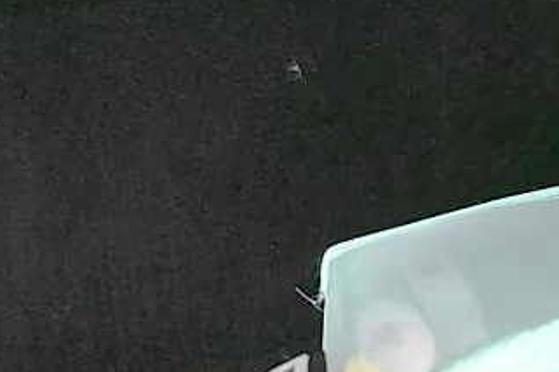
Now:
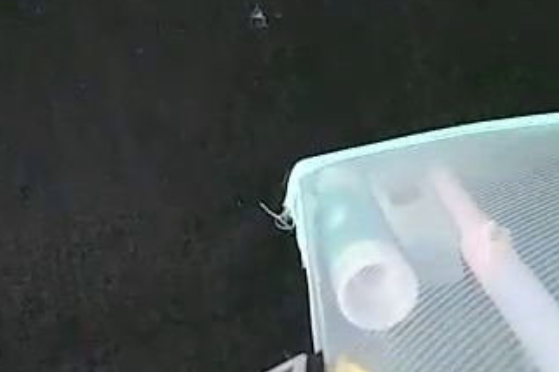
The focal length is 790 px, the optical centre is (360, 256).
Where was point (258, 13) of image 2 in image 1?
[295, 66]
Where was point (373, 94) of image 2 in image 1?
[400, 146]
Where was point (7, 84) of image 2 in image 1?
[55, 124]
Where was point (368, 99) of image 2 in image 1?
[395, 151]
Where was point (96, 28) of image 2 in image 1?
[141, 75]
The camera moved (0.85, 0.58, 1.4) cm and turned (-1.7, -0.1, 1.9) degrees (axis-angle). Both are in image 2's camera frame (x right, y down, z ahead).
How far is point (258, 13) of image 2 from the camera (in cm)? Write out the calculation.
Match in image 1: (295, 66)
Lens distortion: small
Corrected for the turn = (295, 66) rotated by (1.7, 0.1, -1.9) degrees = (289, 43)
Parallax in x = 289 - 258 = 31 px
Pixels from centre = 289 - 360 = -71 px
Depth = (focal length * move right - pixels from centre * move ahead) / parallax = (790 * 0.85 - (-71) * 1.4) / 31 = (671.5 - (-99.4)) / 31 = 770.9 / 31 = 24.9 cm
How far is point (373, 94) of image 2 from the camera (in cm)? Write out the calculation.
Match in image 1: (400, 146)
Lens distortion: small
Corrected for the turn = (400, 146) rotated by (1.7, 0.1, -1.9) degrees = (397, 121)
Parallax in y = 121 - 94 = 27 px
Pixels from centre = 121 - 256 = -135 px
Depth = (focal length * move down - pixels from centre * move ahead) / parallax = (790 * 0.58 - (-135) * 1.4) / 27 = (458.2 - (-189)) / 27 = 647.2 / 27 = 24.0 cm
